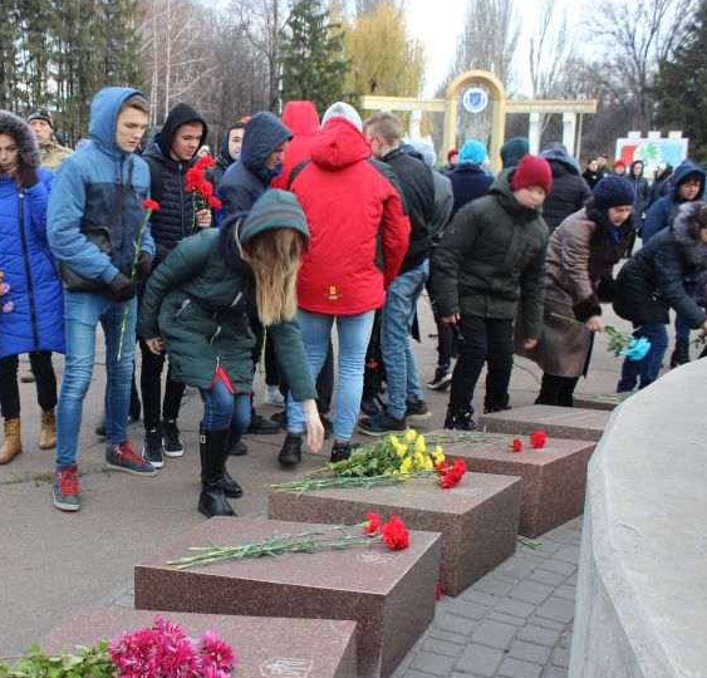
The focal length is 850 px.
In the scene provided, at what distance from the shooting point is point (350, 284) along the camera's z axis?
464 centimetres

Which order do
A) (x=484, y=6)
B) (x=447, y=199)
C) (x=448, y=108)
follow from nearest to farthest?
(x=447, y=199) < (x=448, y=108) < (x=484, y=6)

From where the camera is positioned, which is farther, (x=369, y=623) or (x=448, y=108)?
(x=448, y=108)

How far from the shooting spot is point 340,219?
4590mm

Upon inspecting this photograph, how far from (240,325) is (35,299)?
4.12 ft

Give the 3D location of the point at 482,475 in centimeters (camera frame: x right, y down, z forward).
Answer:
(59, 62, 385)

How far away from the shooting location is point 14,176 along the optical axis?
14.8ft

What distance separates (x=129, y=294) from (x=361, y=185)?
1376mm

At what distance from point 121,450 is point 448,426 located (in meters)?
2.02

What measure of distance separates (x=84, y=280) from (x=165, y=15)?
43318 mm

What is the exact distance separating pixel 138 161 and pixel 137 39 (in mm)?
29697

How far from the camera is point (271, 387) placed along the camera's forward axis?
6.23 metres

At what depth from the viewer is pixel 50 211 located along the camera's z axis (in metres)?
4.05

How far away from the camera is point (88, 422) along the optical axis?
570 cm

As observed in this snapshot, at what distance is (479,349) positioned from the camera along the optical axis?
526cm

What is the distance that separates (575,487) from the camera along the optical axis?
14.2 ft

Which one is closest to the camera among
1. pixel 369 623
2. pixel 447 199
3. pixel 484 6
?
pixel 369 623

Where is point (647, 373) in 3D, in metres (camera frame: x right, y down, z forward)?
(2.17, 0.26, 6.29)

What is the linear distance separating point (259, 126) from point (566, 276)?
7.65 feet

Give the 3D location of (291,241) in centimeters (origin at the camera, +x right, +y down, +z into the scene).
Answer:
(-26, -41, 355)

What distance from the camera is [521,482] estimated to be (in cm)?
384

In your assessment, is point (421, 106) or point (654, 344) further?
point (421, 106)

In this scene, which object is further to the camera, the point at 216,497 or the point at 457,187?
the point at 457,187
